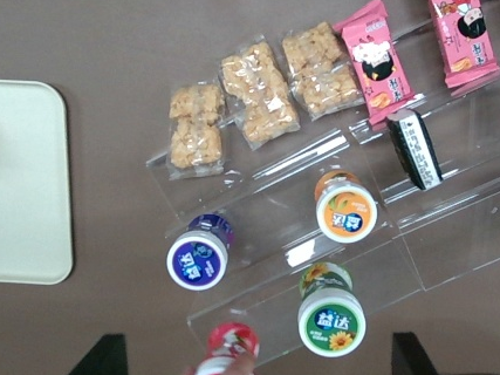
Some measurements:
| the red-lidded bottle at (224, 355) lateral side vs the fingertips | Left |
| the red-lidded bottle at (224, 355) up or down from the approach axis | Down |
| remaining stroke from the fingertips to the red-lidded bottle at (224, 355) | 0.230 m |
